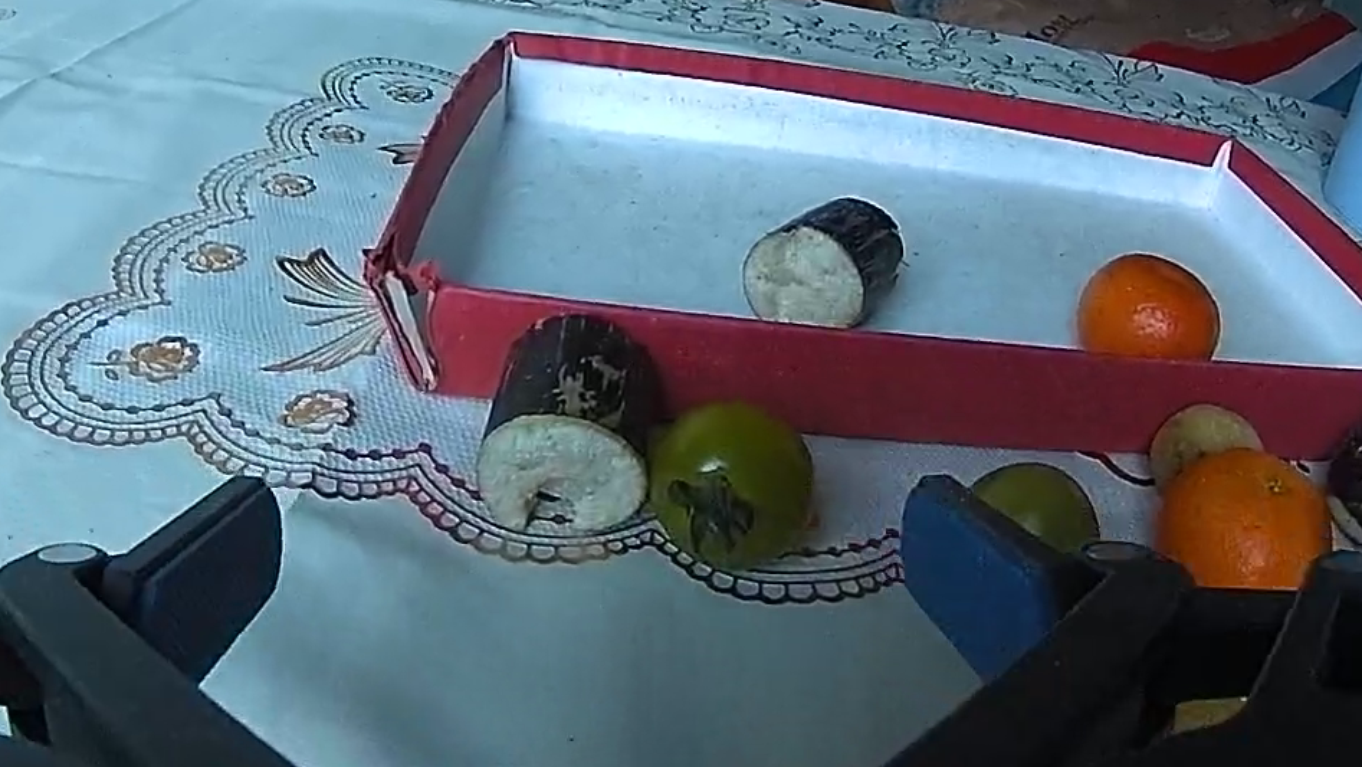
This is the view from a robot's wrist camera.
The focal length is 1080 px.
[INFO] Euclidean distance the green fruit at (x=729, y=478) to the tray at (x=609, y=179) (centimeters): 18.5
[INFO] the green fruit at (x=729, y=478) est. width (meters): 0.032
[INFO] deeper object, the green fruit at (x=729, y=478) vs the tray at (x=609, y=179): tray
